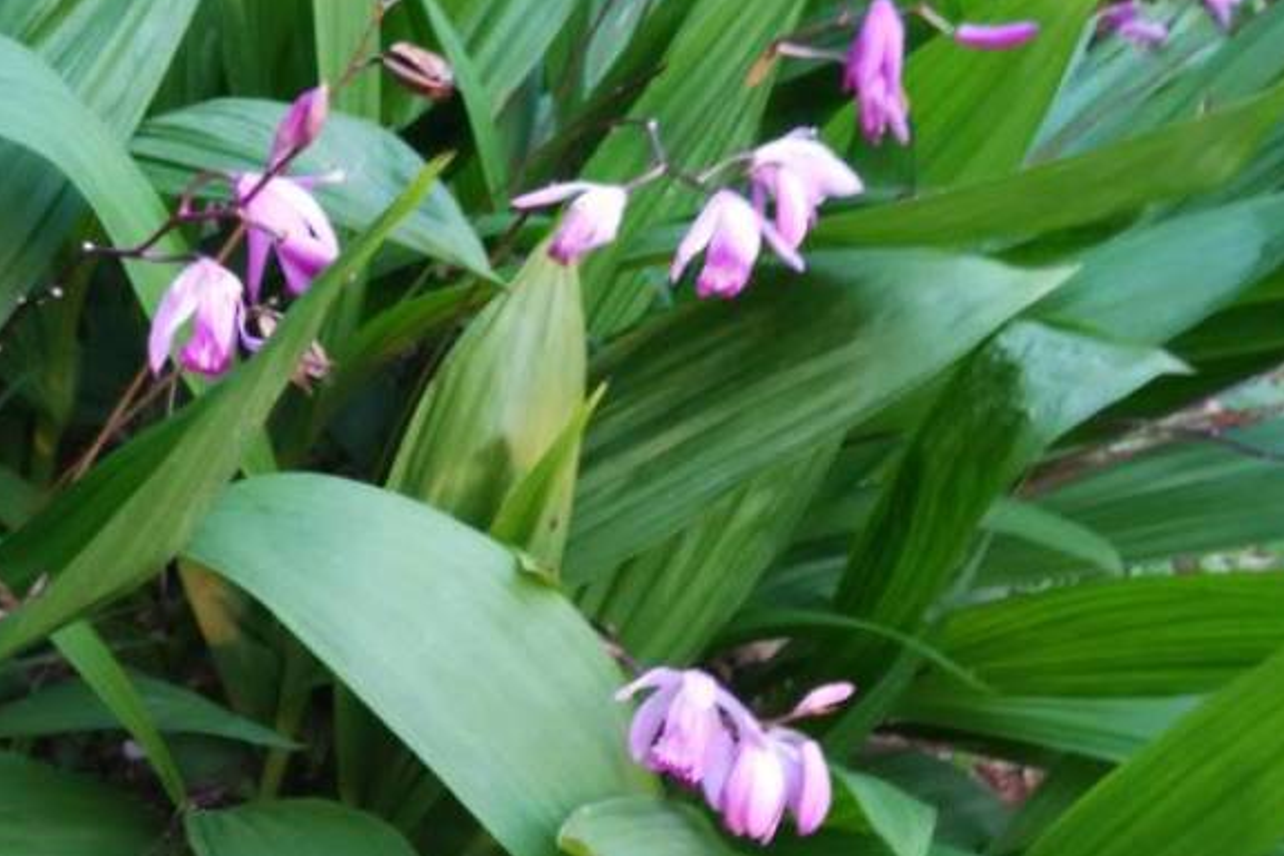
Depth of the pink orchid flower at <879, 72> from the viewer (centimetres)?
98.3 cm.
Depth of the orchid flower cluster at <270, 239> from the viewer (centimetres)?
91.3 cm.
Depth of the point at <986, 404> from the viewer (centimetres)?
96.4 cm.
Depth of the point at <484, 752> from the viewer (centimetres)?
87.0 cm.
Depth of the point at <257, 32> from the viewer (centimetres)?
111.3 cm.
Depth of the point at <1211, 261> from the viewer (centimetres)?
102.8 cm.
